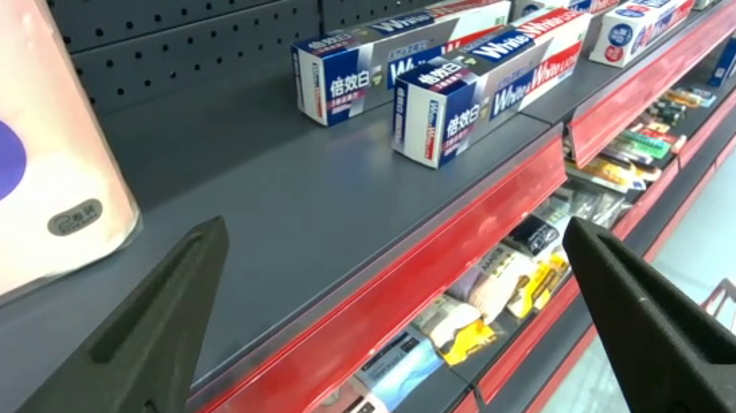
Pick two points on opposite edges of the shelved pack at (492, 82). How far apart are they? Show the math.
Real size ~ 6.6 cm
Opposite edges: (473, 44), (509, 117)
Size in the image = sqrt((509 - 473)**2 + (117 - 44)**2) = 81 px
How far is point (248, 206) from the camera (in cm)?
29.4
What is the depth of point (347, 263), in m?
0.252
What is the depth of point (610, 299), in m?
0.103
